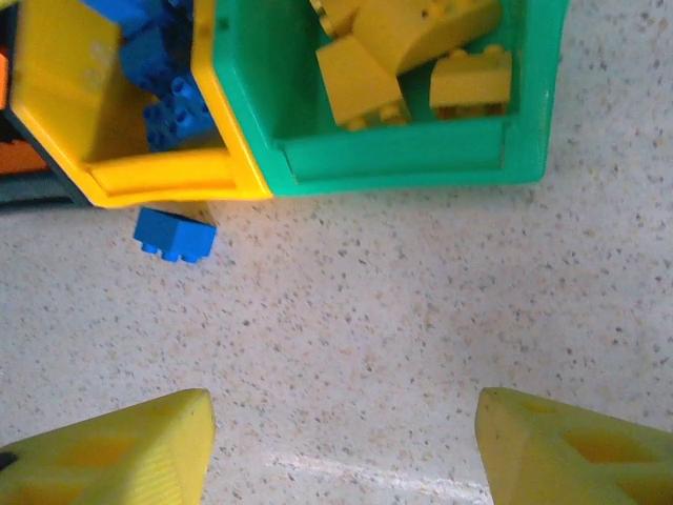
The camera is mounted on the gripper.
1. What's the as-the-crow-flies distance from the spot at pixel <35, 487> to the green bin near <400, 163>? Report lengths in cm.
15.0 cm
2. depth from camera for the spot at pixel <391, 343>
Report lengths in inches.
8.1 in
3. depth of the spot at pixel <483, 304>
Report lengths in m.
0.191 m
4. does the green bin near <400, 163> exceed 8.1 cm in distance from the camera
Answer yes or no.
yes
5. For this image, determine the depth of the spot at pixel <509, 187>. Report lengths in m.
0.190 m
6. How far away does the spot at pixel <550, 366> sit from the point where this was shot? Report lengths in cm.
17.9 cm
